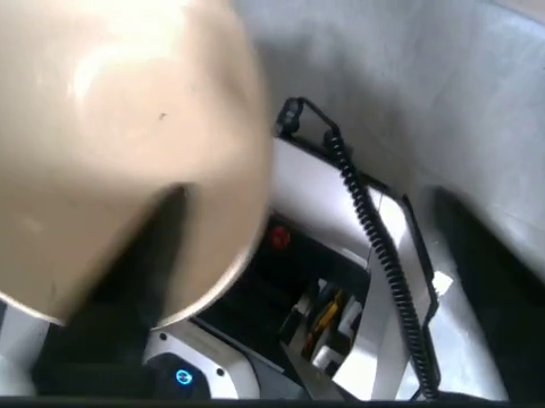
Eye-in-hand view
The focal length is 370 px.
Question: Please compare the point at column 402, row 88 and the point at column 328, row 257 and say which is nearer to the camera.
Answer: point at column 328, row 257

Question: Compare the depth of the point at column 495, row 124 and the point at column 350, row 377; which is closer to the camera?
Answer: point at column 350, row 377

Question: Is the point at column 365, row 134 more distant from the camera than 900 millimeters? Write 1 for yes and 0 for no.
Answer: 0

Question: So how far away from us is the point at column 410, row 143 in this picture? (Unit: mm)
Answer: 653

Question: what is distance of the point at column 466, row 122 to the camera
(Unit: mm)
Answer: 618

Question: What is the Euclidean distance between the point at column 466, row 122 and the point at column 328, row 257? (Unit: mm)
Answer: 351

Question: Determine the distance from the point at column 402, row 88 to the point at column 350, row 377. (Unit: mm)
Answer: 476

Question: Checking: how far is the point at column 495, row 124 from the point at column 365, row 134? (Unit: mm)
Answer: 214

